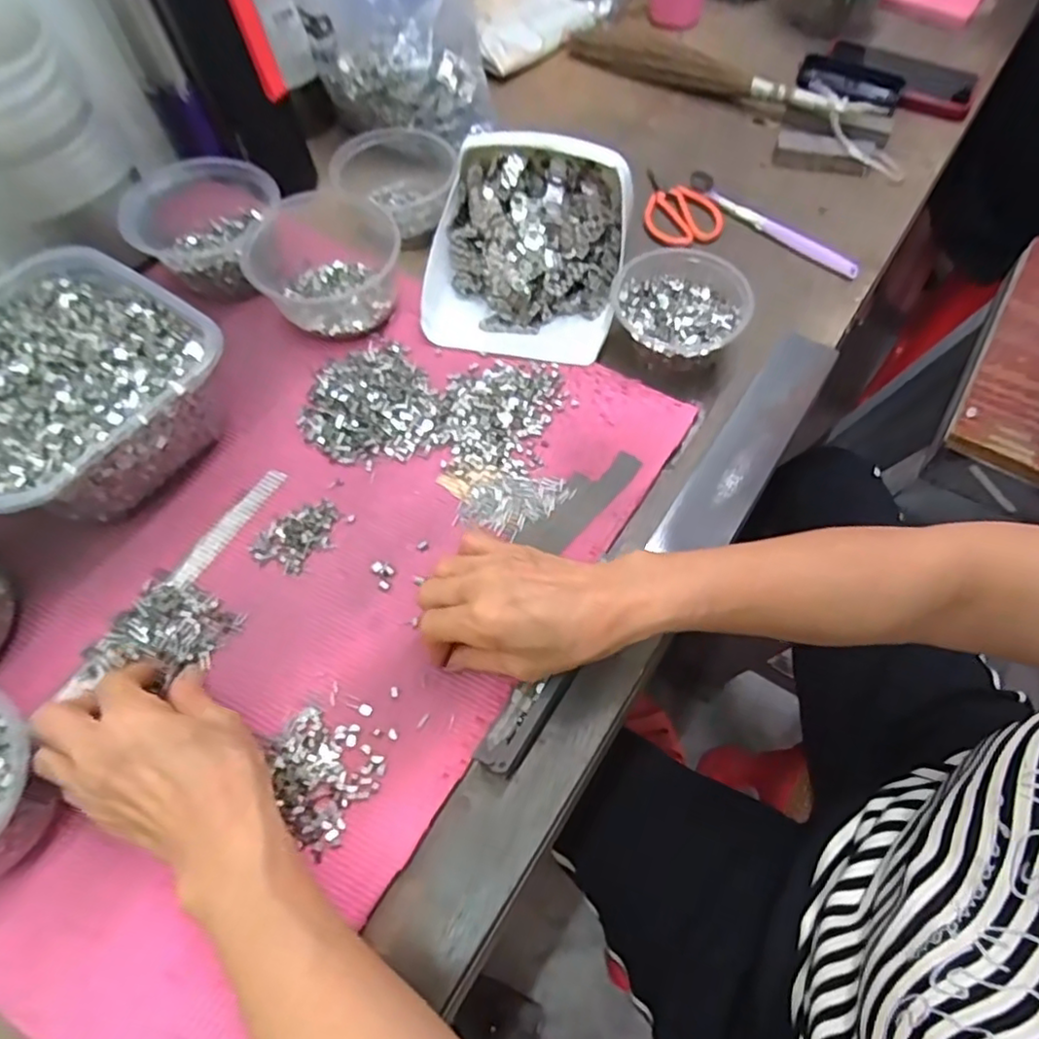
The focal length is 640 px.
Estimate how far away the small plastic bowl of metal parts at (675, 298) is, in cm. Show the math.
Endpoints: (613, 305), (754, 305)
Real span ≈ 11.0 cm
Span in the image = 754 − 613 = 141 px
Depth = focal length × real span / span in the image = 640 × 11.0 / 141 = 49.9 cm
